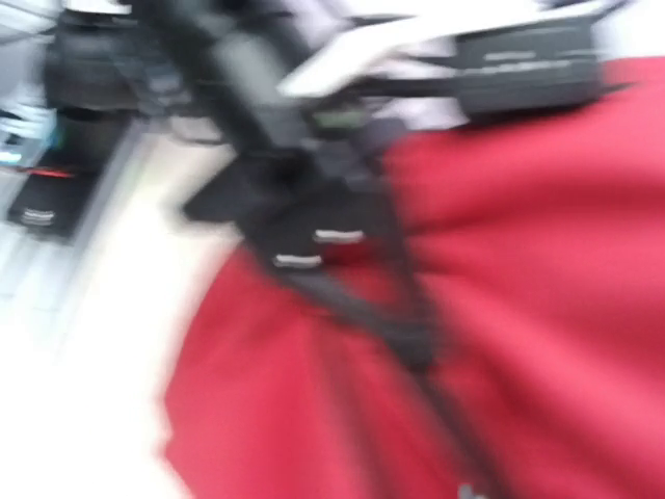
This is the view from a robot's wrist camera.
For pixel column 194, row 167 and pixel column 36, row 427, how much farther from the camera is the first (inches)? A rough figure will do. Spell it out.

Eight inches

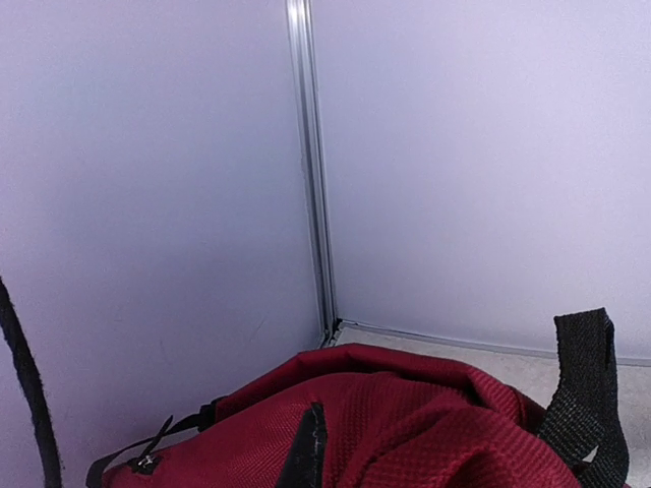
For pixel column 448, row 81 and pixel column 211, row 217, how much farther from the camera is the first (inches)? A rough figure will do. Spell it out.

Three inches

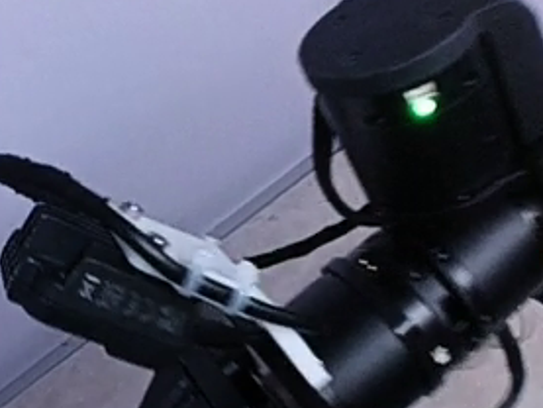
For pixel column 206, row 10 and pixel column 73, row 208, how much farther from the camera is the first (inches)? A rough figure will do. Spell it out.

Twenty-two inches

